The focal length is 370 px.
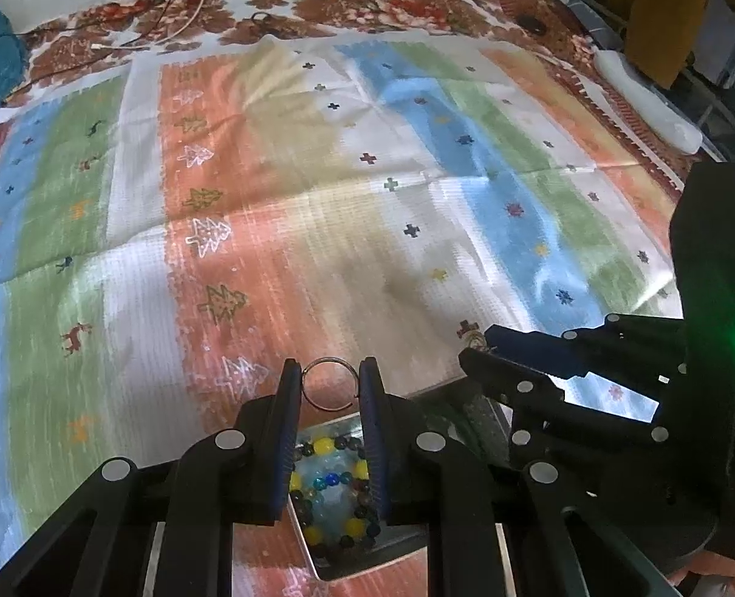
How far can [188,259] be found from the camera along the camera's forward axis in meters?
0.309

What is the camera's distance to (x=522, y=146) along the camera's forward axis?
19.55 inches

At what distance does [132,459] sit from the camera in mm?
213

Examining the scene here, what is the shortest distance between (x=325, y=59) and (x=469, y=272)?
0.442m

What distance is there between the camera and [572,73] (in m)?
0.737

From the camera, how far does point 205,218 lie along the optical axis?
0.318 meters

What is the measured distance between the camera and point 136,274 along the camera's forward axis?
0.287 meters

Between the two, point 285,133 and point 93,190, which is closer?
point 93,190

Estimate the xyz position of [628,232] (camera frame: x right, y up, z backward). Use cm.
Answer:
(39.1, 9.1, -45.0)

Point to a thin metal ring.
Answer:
[330,381]

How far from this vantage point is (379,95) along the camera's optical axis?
0.490m

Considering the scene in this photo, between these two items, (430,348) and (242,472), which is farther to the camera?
(430,348)

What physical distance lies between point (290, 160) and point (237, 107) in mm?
139

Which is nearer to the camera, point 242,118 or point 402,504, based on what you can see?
point 402,504

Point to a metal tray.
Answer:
[358,559]

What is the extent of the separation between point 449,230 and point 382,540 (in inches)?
11.50

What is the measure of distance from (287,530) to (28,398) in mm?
244

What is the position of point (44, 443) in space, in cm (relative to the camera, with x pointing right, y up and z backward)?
(-25.2, -12.2, -19.8)

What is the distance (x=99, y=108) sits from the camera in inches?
15.51
